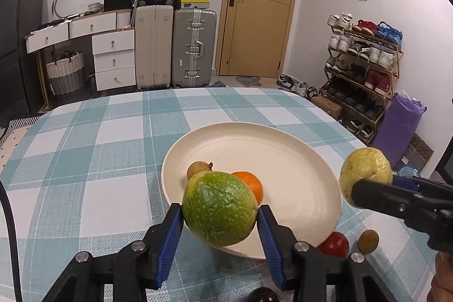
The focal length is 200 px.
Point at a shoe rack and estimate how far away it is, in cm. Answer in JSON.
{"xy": [361, 70], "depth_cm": 134.9}
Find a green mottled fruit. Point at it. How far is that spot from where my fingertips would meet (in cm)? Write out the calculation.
Where the fingertips would meet: at (219, 209), depth ≈ 13.1 cm
Green mottled fruit: at (218, 208), depth ≈ 10.3 cm
Ahead = object depth − fingertip depth = 10.3 − 13.1 = -2.8 cm
Right of the fingertips ≈ 0.0 cm
Down from the fingertips ≈ -0.8 cm
Straight-line distance = √(ahead² + right² + down²) = √((-2.8)² + 0.0² + (-0.8)²) = 2.9 cm
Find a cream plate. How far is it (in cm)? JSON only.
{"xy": [288, 162], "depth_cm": 25.1}
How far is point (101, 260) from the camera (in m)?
0.066
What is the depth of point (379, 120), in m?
1.187
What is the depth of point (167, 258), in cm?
8.0
